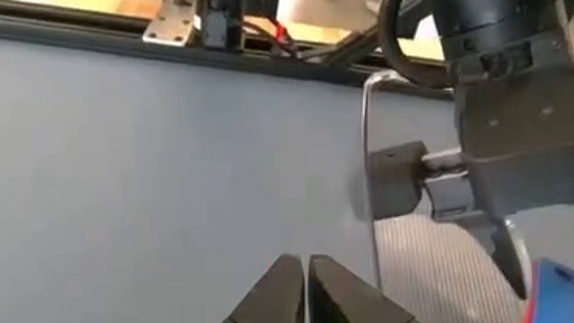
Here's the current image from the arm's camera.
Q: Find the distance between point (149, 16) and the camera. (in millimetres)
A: 630
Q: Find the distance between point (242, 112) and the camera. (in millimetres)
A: 509
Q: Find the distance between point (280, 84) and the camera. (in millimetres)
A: 572
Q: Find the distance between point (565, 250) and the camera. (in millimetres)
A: 420
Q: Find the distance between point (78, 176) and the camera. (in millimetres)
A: 390
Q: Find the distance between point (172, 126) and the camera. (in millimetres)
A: 470
